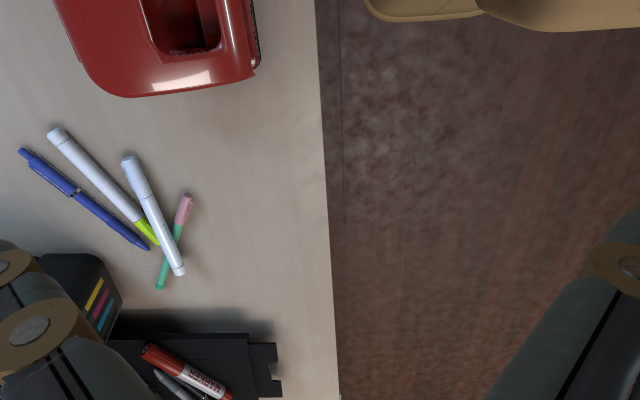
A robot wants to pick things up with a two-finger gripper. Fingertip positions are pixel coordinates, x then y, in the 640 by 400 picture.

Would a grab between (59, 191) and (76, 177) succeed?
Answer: Yes

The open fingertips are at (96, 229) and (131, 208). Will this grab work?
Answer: No

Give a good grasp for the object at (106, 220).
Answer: [[81, 210], [103, 194]]

